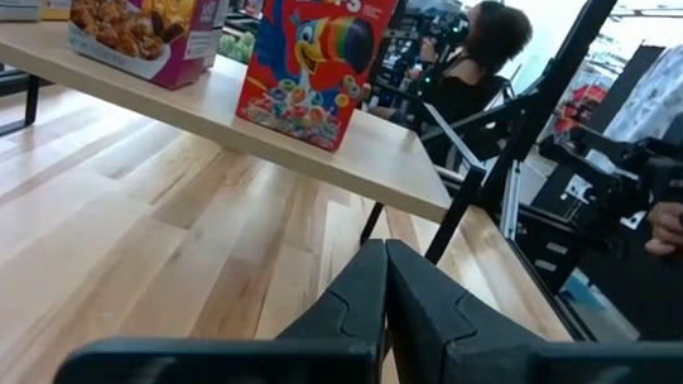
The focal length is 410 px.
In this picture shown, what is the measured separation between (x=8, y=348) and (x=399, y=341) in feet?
0.852

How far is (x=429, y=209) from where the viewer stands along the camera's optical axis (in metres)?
0.270

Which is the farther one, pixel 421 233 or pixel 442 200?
pixel 421 233

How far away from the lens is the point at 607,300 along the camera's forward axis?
246.1cm

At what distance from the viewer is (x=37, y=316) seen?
0.261 metres

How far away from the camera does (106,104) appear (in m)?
0.583

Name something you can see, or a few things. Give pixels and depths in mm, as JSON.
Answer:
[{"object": "person", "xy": [480, 52], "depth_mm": 1778}]

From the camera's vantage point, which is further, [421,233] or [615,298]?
[615,298]

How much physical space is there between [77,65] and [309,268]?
0.263 m

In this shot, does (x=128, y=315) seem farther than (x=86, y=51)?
Yes

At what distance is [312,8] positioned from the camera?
0.243m

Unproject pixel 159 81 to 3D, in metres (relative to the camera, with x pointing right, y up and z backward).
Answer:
(-0.117, 0.071, -0.265)

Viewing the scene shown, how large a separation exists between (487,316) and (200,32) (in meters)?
0.267

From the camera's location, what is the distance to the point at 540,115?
2.353ft

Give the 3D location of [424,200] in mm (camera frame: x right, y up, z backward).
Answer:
(55, -5, -270)

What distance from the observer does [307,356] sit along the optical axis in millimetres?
35

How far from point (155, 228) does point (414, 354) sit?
359 millimetres

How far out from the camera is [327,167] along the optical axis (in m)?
0.262
